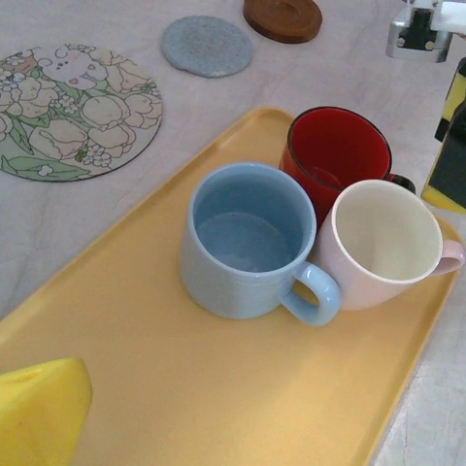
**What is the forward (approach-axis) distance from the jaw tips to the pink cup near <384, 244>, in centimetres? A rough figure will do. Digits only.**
22

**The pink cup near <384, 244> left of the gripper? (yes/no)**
no

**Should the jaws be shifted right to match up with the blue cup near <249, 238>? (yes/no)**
no

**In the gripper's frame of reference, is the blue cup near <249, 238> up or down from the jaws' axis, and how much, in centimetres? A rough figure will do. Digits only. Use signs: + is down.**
8

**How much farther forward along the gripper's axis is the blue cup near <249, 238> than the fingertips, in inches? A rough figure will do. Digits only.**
9

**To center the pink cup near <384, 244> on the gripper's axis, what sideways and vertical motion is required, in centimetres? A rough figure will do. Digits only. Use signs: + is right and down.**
9, 8

